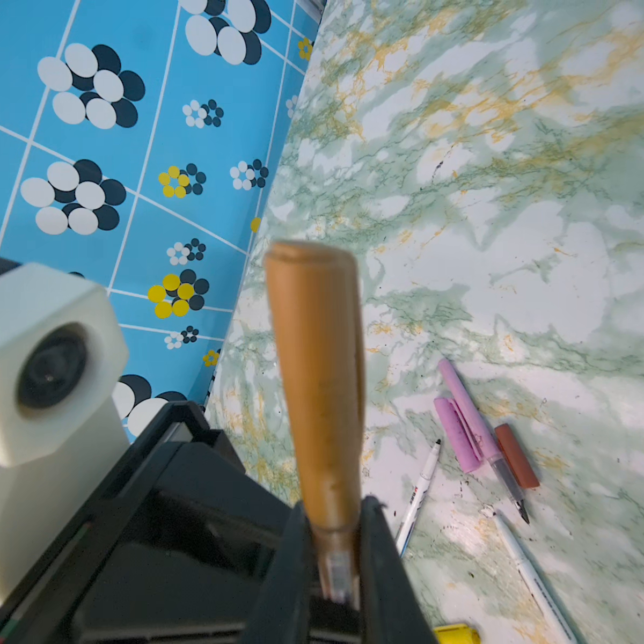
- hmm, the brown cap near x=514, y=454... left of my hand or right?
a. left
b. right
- b
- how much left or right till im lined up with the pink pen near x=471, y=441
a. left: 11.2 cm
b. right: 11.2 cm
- b
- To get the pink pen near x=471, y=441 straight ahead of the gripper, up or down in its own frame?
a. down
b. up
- a
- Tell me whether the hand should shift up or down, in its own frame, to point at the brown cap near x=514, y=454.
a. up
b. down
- b
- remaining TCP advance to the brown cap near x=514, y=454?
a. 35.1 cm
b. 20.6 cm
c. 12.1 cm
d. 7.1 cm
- c
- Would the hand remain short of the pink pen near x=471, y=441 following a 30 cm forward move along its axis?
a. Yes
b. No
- b
